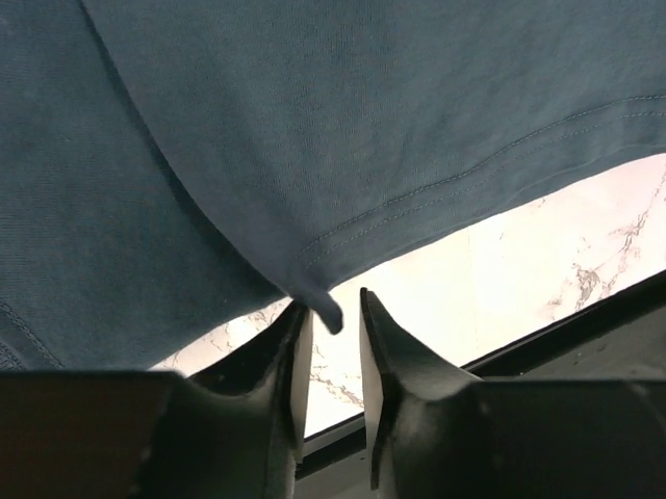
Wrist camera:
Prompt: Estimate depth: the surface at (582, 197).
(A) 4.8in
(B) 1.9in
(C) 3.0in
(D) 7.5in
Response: (D)

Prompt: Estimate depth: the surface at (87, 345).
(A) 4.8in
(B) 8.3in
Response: (A)

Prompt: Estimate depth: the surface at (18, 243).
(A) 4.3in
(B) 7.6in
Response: (A)

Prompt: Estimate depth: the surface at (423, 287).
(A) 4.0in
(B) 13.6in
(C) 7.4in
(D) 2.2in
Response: (C)

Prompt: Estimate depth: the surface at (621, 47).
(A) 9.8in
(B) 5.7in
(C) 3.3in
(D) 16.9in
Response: (B)

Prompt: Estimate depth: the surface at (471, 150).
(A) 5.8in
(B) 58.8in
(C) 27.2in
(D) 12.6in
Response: (A)

